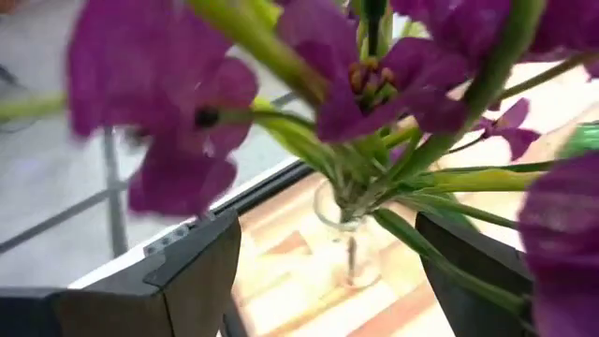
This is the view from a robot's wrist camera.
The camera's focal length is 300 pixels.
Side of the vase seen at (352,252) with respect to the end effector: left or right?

right

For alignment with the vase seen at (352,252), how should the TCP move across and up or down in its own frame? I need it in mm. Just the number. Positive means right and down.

46, 147

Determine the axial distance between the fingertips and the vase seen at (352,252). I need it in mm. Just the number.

194

